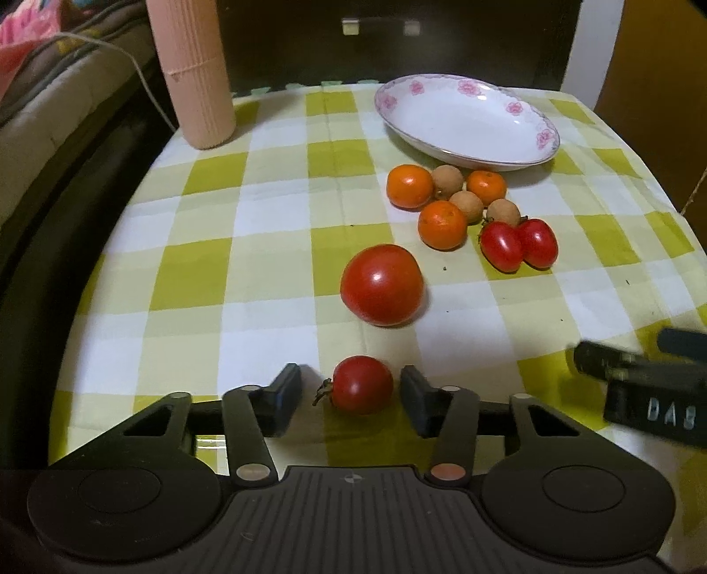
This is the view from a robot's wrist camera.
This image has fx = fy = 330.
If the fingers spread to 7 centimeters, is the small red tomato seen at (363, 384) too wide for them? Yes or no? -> no
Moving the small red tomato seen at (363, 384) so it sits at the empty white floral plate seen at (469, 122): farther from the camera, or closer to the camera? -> farther
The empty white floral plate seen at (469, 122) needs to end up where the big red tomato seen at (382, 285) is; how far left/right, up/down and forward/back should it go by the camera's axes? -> left by 10.5 centimeters, down by 17.4 centimeters and back by 13.4 centimeters
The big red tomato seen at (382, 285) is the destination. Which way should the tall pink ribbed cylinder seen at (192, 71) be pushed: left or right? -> right
